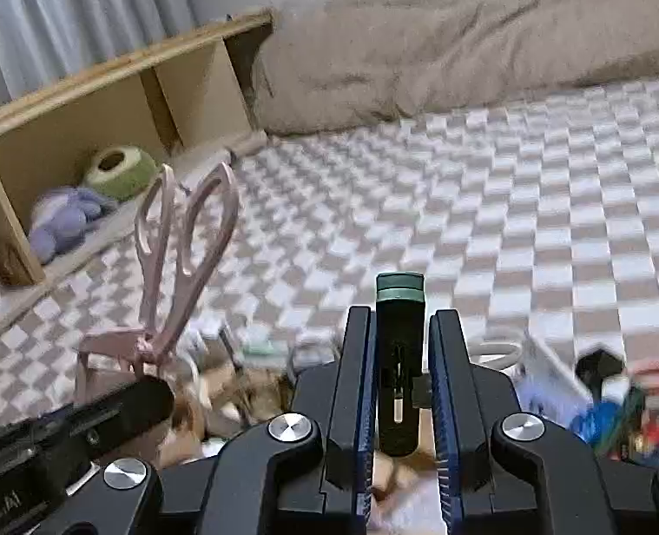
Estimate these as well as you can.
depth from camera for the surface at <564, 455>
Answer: From the lens, the surface at <564, 455> is about 72 mm away.
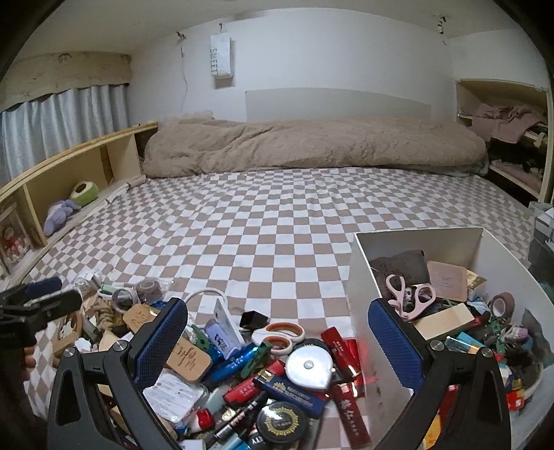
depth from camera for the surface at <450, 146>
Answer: From the lens, the surface at <450, 146> is about 724 mm away.
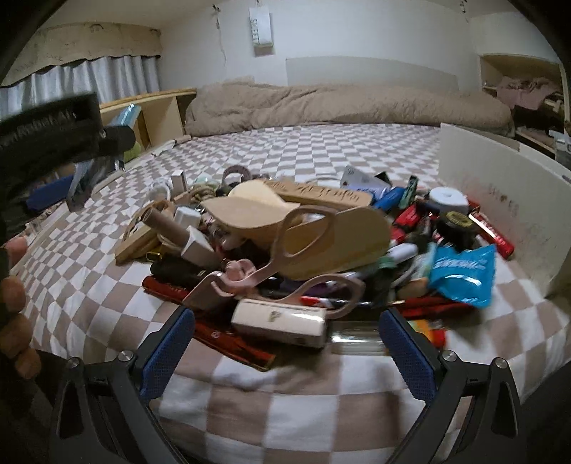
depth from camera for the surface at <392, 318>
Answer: From the lens, the surface at <392, 318> is about 94 mm away.
